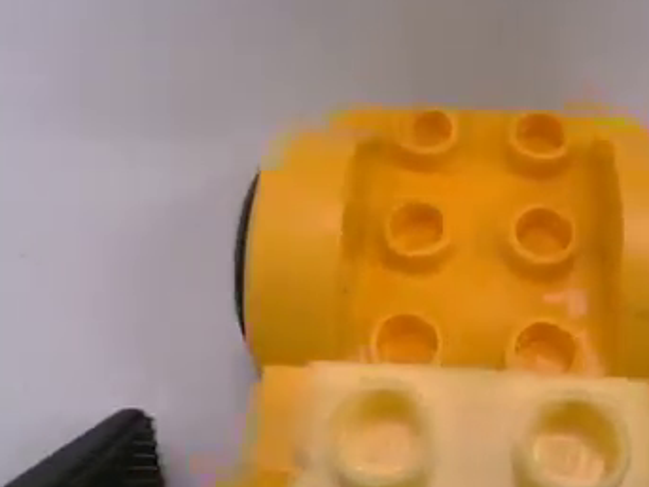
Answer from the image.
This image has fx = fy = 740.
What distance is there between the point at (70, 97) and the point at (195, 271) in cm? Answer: 4.9 cm or so.
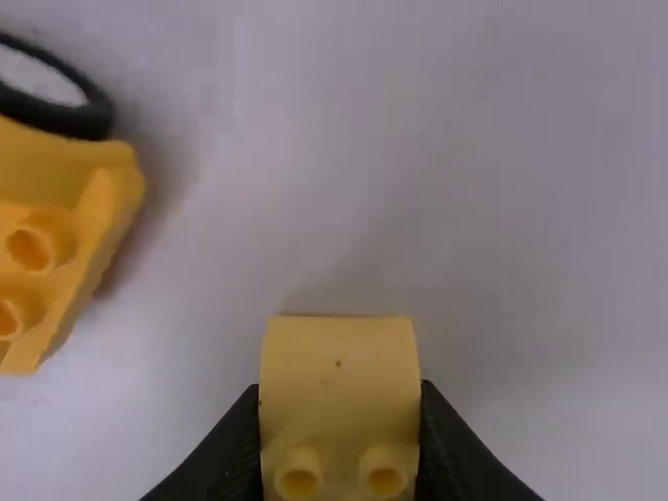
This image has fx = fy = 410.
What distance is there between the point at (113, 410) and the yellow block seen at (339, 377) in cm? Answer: 6.9 cm or so.
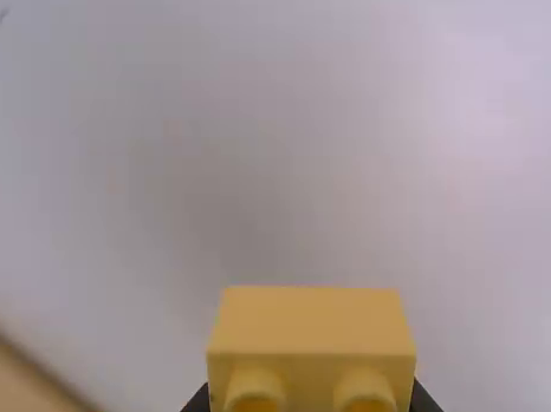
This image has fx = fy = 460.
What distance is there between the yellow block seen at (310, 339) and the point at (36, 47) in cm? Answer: 15.8 cm or so.
